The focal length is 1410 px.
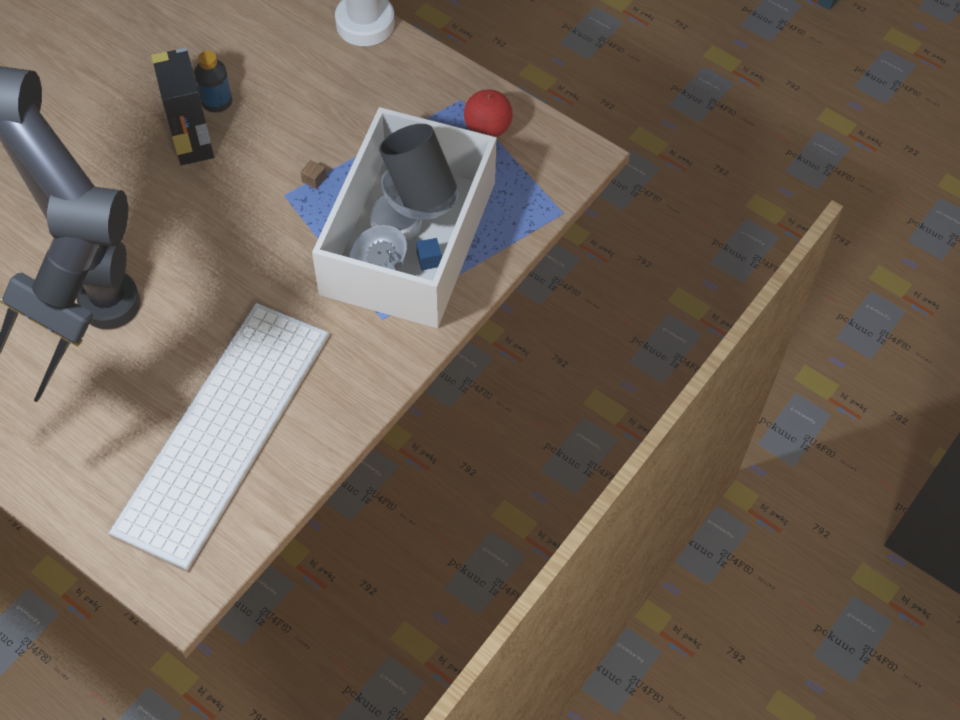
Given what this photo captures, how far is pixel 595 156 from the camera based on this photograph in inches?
94.37

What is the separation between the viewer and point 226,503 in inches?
81.09

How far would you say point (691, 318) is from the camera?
3228 mm

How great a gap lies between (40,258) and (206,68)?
0.418 m

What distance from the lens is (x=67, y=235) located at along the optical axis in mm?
1751

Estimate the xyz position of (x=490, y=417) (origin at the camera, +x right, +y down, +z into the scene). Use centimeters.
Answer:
(2.3, 12.6, 309.5)

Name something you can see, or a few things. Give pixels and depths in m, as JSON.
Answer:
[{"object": "box", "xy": [182, 106], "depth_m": 2.257}, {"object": "mug", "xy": [418, 167], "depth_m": 2.166}]

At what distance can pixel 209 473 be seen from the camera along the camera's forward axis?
2075 millimetres

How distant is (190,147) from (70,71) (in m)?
0.314

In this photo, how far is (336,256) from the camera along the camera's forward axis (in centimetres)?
214.3

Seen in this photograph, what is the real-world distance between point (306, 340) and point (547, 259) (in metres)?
1.211

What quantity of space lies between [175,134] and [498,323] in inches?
43.11

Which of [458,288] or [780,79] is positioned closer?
[458,288]

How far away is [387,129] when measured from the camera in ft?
7.605

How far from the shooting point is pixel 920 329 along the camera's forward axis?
3219 mm

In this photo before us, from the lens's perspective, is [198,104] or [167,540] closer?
[167,540]

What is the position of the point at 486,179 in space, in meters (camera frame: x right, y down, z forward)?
(0.011, -0.292, 2.278)

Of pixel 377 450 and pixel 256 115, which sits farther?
pixel 377 450
